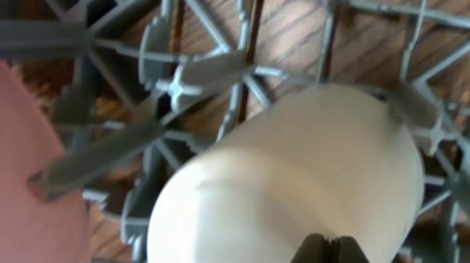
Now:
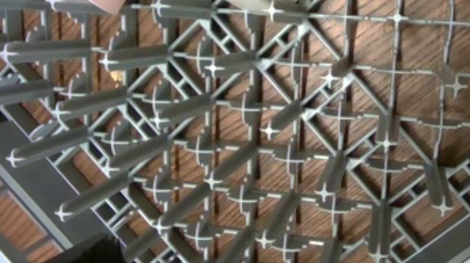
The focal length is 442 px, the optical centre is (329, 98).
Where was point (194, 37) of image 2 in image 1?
hidden
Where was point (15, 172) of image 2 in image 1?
out of view
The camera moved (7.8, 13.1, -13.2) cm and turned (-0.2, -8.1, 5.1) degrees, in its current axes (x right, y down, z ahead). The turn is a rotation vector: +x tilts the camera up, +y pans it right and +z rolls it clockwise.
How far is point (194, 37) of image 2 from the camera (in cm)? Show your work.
In image 1: hidden, so can't triangulate
Depth by eye ≈ 36.2 cm
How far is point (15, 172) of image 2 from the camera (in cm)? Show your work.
In image 1: out of view, so can't triangulate
Depth by eye ≈ 35.9 cm
